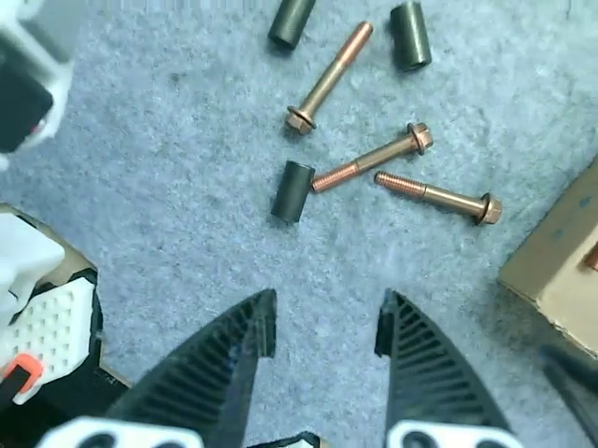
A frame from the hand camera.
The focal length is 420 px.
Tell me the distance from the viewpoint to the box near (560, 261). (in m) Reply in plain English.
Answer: It's about 0.214 m away.
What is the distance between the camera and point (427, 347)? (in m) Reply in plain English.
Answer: Point (427, 347) sits about 0.101 m away.
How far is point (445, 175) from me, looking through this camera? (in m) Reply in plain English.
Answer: 0.257 m or so.
